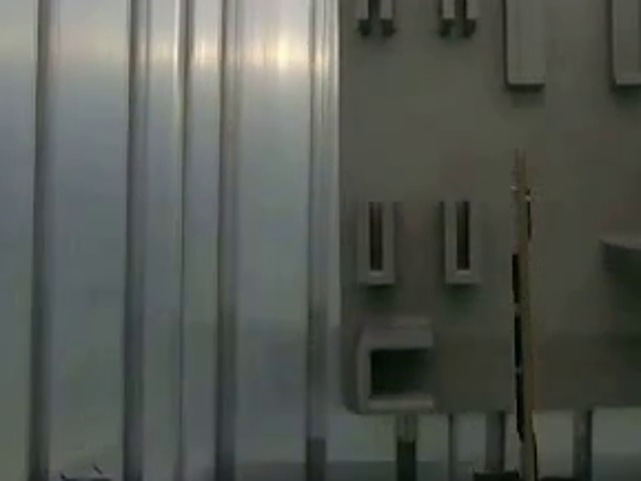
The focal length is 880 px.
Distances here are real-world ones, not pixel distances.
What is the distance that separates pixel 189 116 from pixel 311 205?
0.066m

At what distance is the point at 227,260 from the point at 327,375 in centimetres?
6.7

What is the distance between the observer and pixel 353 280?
15.22 inches

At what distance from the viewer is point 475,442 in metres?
0.393

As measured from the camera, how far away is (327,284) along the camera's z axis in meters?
0.397

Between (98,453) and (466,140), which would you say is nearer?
(466,140)

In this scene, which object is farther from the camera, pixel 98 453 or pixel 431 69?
pixel 98 453

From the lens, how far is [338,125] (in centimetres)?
39.3

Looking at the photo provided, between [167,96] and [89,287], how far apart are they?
89mm

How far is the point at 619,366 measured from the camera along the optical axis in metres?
0.380

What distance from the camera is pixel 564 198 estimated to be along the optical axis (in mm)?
378

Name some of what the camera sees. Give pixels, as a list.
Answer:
- ram (522, 300)

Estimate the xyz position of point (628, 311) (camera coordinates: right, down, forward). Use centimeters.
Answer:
(13.7, 3.2, 37.8)

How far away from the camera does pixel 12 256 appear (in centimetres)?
40.8

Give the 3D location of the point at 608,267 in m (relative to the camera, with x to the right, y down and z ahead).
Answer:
(0.127, 0.012, 0.377)

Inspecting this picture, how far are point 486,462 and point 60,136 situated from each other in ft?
0.774

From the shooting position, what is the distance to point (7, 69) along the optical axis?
1.329ft
